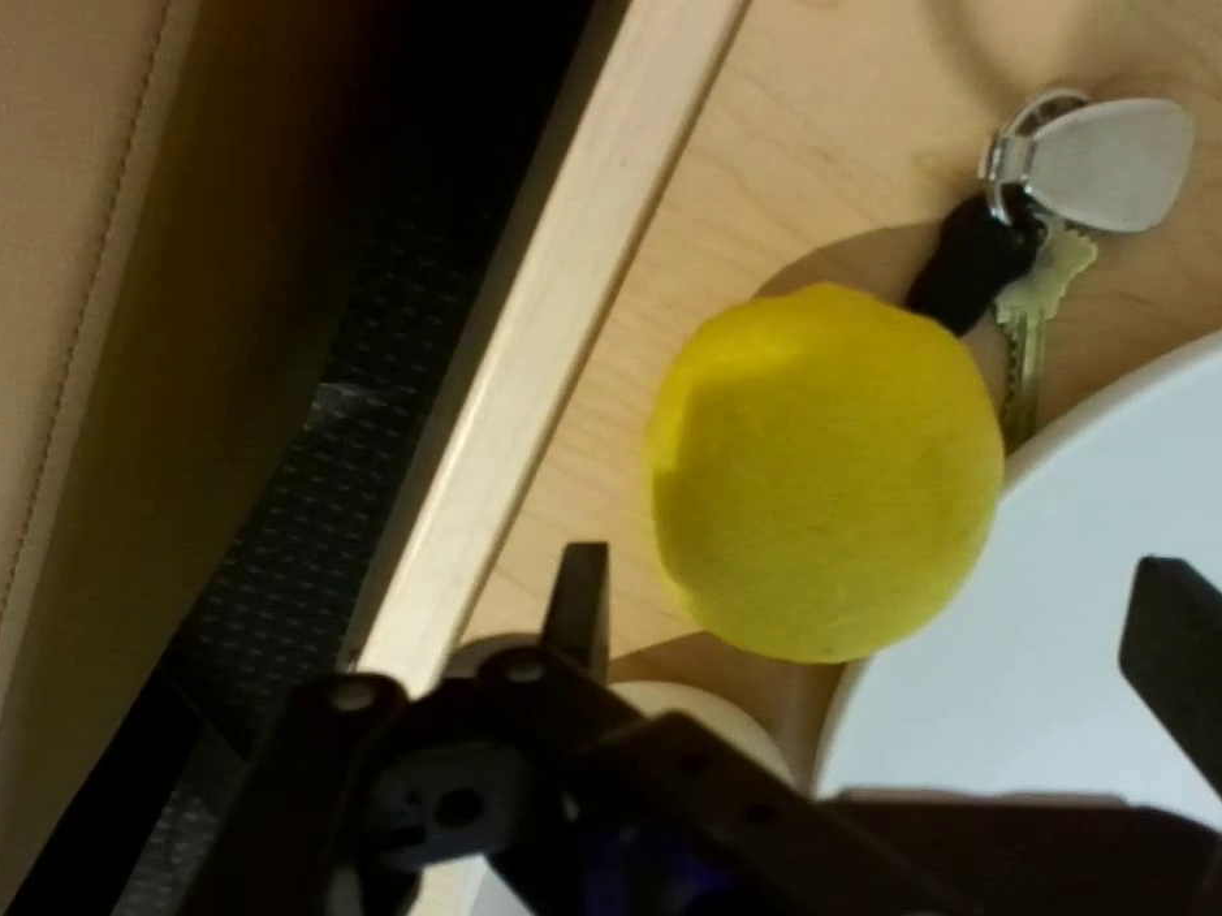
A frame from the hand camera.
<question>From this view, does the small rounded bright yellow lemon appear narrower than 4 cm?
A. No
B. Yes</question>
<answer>A.</answer>
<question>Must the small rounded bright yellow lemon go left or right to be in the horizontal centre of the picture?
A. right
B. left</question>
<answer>B.</answer>
